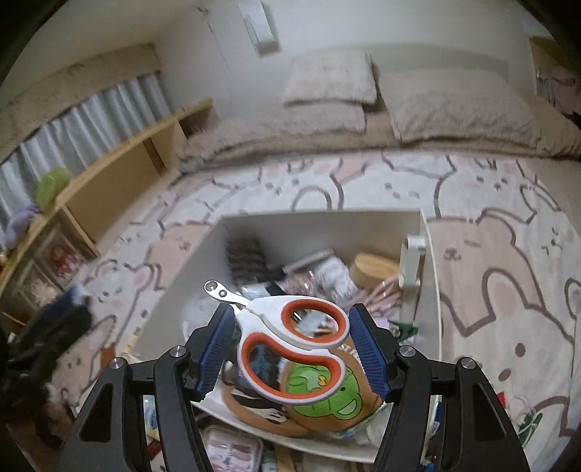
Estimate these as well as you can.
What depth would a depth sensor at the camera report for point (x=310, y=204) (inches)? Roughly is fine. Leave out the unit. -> 20
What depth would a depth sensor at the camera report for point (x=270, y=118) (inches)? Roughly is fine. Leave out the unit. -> 30
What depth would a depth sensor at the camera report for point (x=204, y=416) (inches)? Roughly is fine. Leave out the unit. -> 8
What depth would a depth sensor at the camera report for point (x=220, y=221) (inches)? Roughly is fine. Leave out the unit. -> 14
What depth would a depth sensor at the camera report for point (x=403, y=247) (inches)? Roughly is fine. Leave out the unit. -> 10
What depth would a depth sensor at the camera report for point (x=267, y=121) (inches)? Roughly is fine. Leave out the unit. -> 30
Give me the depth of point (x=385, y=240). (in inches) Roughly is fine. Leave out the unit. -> 11
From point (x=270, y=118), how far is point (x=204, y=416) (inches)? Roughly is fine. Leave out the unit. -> 36
